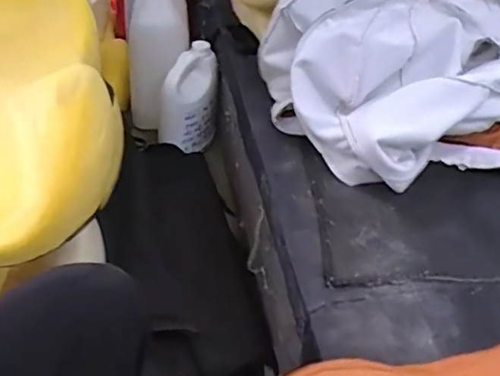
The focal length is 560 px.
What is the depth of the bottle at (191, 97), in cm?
137.3
